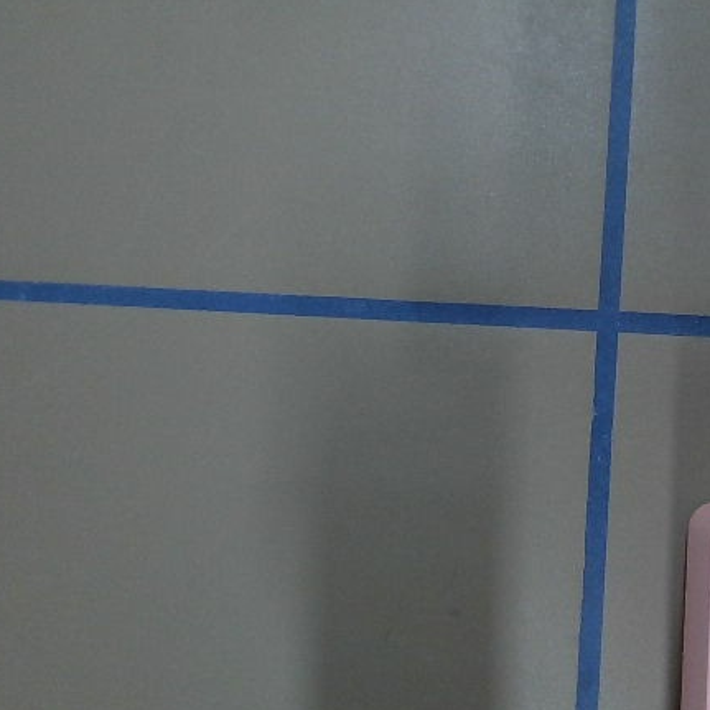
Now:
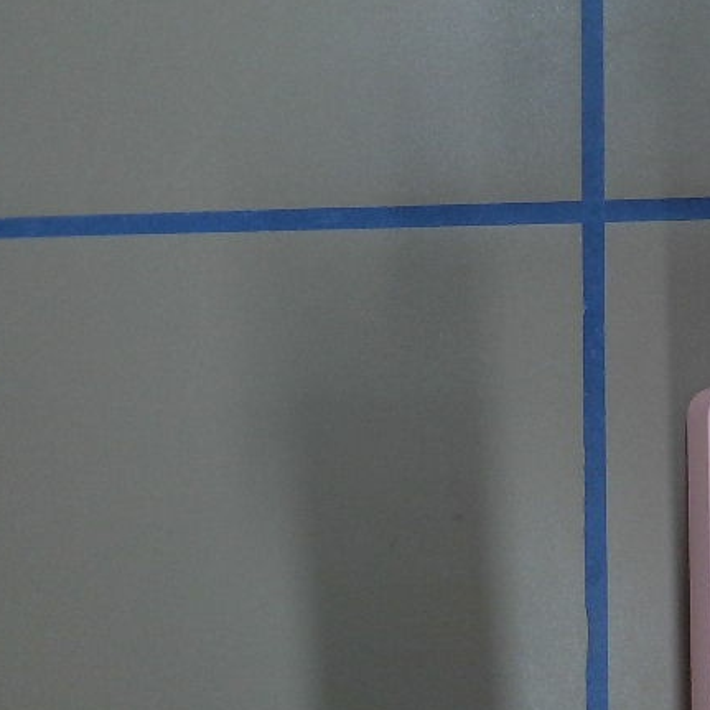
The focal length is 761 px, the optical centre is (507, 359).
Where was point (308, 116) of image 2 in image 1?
[341, 209]
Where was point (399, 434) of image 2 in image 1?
[403, 524]
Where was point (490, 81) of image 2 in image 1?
[517, 190]
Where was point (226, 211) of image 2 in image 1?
[254, 293]
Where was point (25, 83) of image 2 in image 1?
[72, 156]
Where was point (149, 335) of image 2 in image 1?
[166, 407]
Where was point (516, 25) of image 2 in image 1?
[546, 140]
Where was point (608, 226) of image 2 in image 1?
[622, 336]
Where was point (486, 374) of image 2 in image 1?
[493, 472]
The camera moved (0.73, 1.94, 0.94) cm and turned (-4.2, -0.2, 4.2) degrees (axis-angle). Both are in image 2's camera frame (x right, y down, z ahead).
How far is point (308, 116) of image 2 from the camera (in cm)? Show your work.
Same point in image 1: (341, 209)
Lens distortion: small
Without the rotation = (341, 209) rotated by (4.2, 0.2, -4.2) degrees = (328, 163)
Shift in y = 163 - 116 = 47 px
Pixels from centre = 163 - 359 = -196 px
Depth = (focal length * move down - pixels from centre * move ahead) / shift = (761 * 1.94 - (-196) * 0.94) / 47 = (1476.34 - (-184.24)) / 47 = 1660.58 / 47 = 35.3 cm
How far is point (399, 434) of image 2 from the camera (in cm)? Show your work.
Same point in image 1: (403, 524)
Lens distortion: small
Without the rotation = (403, 524) rotated by (4.2, 0.2, -4.2) degrees = (417, 473)
Shift in y = 473 - 434 = 39 px
Pixels from centre = 473 - 359 = 114 px
Depth = (focal length * move down - pixels from centre * move ahead) / shift = (761 * 1.94 - 114 * 0.94) / 39 = (1476.34 - 107.16) / 39 = 1369.18 / 39 = 35.1 cm
